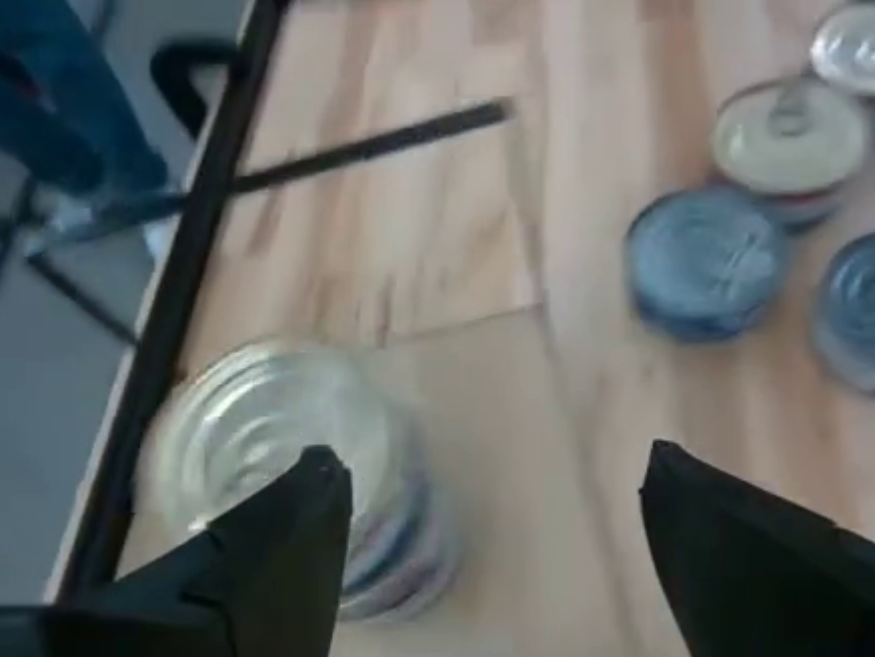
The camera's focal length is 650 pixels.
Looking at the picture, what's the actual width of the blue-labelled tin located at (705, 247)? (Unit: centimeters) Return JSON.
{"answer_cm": 8.2}
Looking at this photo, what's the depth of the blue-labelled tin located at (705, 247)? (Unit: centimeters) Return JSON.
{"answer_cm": 35.4}
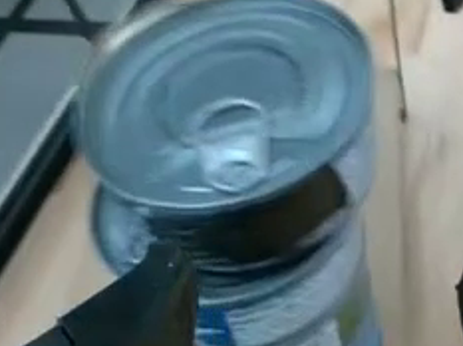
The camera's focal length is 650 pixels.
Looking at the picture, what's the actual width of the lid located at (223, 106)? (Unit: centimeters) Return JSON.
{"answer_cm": 8.3}
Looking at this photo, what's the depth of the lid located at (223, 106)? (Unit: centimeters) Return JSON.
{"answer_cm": 17.9}
